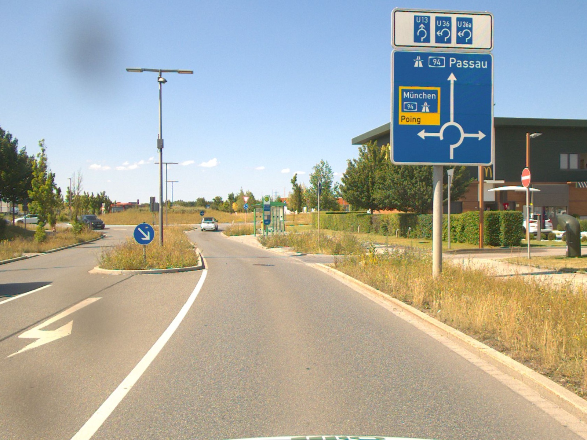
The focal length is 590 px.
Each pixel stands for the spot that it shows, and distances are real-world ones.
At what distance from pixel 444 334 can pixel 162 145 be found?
1732 cm

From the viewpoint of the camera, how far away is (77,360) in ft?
21.3

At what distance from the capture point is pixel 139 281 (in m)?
14.6

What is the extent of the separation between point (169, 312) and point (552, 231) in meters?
27.9

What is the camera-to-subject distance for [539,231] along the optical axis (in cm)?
3273

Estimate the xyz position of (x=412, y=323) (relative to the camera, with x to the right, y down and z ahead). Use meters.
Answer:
(1.79, 1.48, 8.87)

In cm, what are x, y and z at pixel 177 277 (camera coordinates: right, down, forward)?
(-302, 142, 1546)

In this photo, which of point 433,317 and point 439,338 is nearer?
point 439,338

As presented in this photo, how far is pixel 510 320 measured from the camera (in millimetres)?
6987

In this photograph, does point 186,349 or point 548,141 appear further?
point 548,141

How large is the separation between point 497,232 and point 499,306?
779 inches

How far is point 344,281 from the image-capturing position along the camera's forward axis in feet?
48.7

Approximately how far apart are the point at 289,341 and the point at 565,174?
53.0 meters

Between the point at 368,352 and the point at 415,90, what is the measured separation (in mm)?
8473

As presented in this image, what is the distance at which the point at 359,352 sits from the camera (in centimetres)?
700

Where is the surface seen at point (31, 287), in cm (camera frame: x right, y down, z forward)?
(-605, 148, 1381)

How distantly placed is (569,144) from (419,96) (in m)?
46.2

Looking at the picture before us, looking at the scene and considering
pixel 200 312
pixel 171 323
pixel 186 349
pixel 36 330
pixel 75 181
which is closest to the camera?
pixel 186 349

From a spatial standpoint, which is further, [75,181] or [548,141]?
[548,141]

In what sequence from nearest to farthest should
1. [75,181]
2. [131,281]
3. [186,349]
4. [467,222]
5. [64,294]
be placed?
[186,349], [64,294], [131,281], [467,222], [75,181]

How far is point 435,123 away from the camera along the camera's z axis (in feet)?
46.0

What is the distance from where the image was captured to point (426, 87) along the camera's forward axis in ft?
46.0

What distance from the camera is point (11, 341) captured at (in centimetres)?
752
